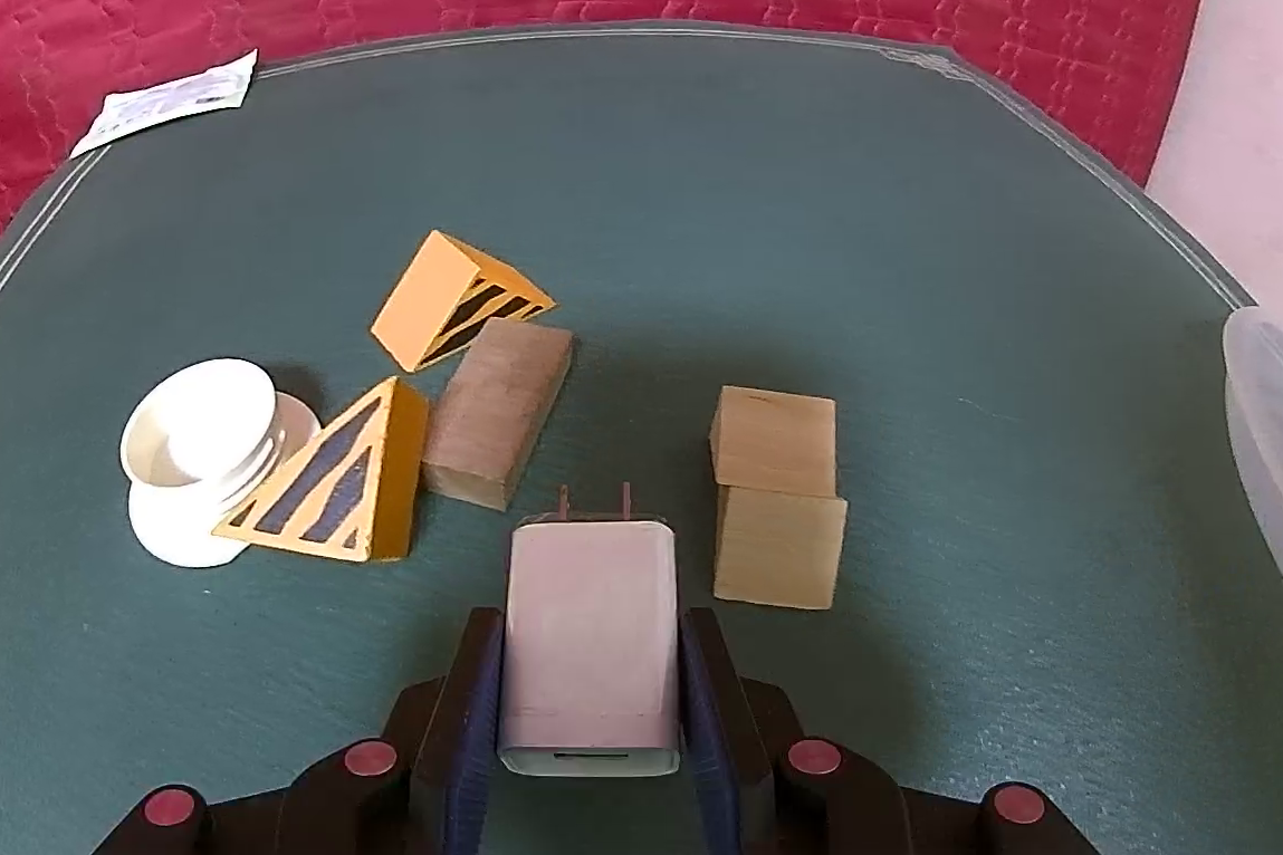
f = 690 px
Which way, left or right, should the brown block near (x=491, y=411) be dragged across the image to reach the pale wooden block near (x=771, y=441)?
right
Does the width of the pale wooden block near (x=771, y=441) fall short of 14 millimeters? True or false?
False.
